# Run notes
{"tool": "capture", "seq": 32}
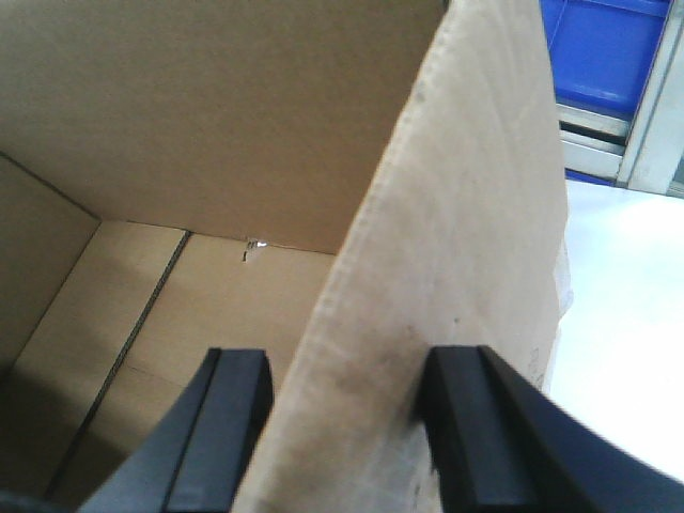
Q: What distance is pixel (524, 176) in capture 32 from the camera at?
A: 14.9cm
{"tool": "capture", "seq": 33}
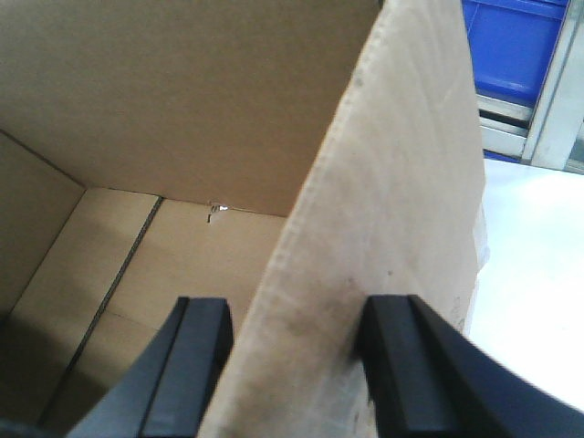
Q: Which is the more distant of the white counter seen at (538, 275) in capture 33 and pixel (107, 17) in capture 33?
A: the white counter seen at (538, 275) in capture 33
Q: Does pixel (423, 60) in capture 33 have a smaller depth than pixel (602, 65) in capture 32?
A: yes
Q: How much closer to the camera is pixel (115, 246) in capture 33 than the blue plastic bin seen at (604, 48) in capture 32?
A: 30.2cm
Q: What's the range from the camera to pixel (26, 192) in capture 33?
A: 39.7cm
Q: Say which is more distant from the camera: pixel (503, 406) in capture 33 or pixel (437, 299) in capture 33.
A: pixel (437, 299) in capture 33
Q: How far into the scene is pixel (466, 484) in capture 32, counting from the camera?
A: 7.3cm
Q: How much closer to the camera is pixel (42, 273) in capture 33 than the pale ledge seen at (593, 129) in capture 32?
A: 34.1cm
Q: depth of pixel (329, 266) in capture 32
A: 36.2cm
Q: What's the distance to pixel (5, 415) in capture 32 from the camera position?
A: 38.2cm
